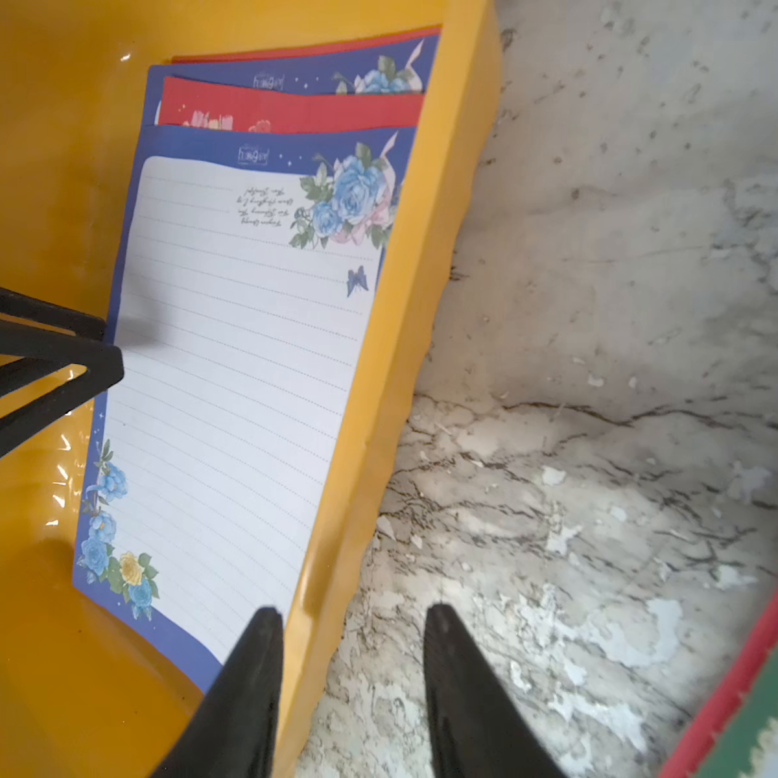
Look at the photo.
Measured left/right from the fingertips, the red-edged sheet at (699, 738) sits 10 cm right.
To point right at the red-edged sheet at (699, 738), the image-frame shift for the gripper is down.
